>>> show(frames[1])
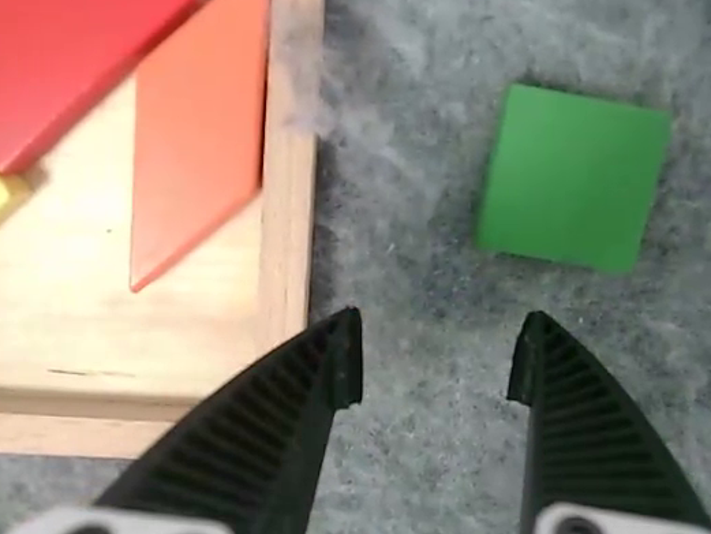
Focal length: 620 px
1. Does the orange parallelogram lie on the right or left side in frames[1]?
Left.
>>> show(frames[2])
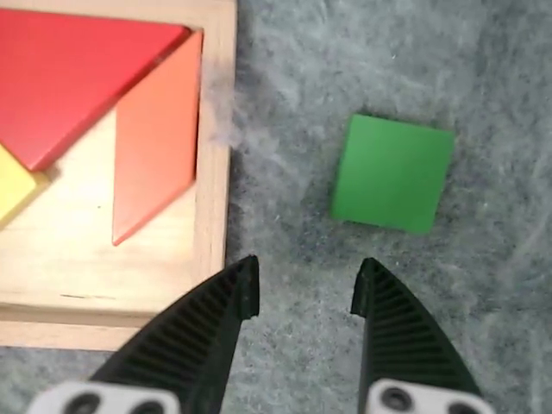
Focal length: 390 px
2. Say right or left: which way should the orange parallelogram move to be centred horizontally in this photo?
Right.
